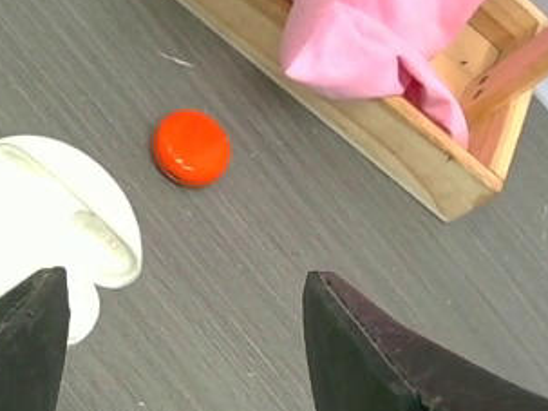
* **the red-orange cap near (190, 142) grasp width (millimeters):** 49
